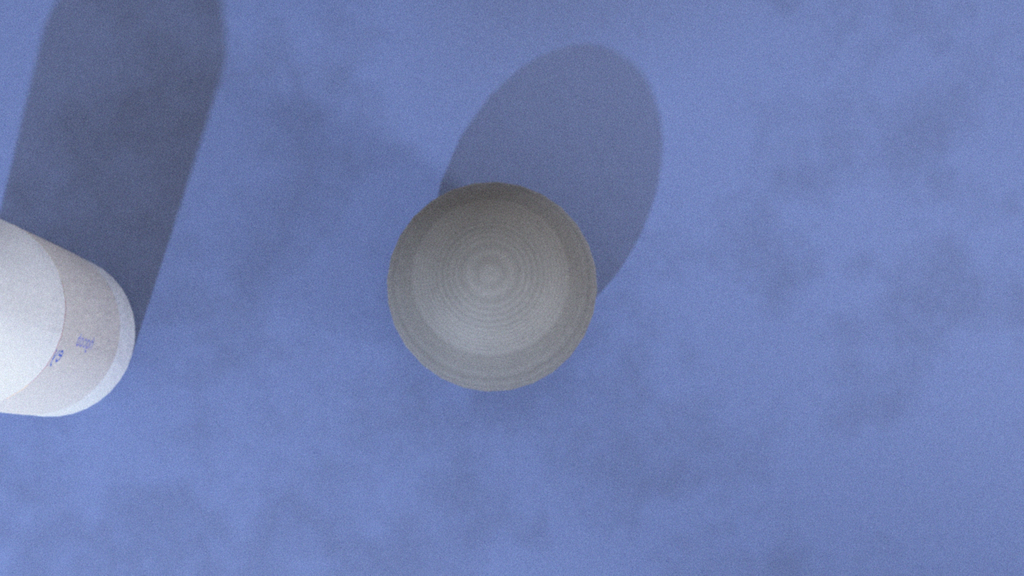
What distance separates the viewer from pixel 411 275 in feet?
1.151

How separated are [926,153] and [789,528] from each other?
0.112 meters

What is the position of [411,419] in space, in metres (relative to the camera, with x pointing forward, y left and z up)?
(0.392, 0.028, -0.036)

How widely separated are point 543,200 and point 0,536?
0.175 meters

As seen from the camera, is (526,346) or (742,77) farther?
(742,77)

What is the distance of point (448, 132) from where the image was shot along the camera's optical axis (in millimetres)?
402

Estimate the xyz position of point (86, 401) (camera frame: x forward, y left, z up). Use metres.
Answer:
(0.385, 0.115, -0.031)

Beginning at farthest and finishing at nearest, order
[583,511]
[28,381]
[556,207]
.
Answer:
[583,511] > [556,207] > [28,381]

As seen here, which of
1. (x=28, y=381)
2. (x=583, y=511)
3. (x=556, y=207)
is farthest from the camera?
(x=583, y=511)

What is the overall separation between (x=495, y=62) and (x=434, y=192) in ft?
0.135

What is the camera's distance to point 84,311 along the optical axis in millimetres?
350

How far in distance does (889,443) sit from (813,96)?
9.9 cm

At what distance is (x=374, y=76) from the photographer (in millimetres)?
404

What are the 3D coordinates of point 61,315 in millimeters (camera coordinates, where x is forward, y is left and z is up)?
(332, 105, -6)

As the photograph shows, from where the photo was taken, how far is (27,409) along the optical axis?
35.9 cm

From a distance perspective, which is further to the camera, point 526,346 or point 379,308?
point 379,308

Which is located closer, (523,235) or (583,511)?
(523,235)

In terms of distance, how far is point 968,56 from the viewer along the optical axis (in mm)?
404

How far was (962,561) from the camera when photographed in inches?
15.22

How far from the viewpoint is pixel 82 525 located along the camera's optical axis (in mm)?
389

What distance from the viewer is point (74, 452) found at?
15.42 inches

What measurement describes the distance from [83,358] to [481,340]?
0.328 ft
